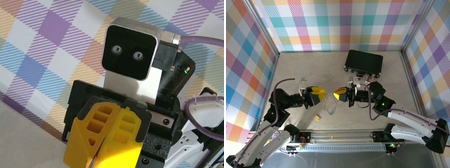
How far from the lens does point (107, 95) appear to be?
209 millimetres

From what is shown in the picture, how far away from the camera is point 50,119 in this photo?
860mm

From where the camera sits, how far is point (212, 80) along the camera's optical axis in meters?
0.750

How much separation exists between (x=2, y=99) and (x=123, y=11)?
0.544m

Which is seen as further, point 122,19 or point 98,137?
point 122,19

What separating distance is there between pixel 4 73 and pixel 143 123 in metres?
0.803

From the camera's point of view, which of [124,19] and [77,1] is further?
[77,1]

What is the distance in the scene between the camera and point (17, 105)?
871 mm

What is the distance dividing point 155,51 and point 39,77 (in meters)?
0.715

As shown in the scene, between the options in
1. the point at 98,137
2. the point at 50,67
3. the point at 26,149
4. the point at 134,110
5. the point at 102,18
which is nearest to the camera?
the point at 98,137

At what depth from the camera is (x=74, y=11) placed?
780 mm

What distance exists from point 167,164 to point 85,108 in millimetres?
390

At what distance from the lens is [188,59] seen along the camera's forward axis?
0.275 m

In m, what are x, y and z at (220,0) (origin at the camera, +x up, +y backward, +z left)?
(0.247, -0.709, -0.324)

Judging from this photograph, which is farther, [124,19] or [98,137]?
[124,19]

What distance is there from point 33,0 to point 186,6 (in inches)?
19.44

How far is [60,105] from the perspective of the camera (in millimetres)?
845

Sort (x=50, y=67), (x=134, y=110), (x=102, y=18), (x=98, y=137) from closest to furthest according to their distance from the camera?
(x=98, y=137) < (x=134, y=110) < (x=102, y=18) < (x=50, y=67)

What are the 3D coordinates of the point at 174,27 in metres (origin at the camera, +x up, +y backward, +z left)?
(0.177, -0.741, -0.196)

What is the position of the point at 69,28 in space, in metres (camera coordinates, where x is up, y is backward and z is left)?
(0.182, -0.792, 0.141)

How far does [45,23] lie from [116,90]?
65.5cm

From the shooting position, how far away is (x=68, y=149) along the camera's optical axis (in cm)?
15.6

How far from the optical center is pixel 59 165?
2.204 ft
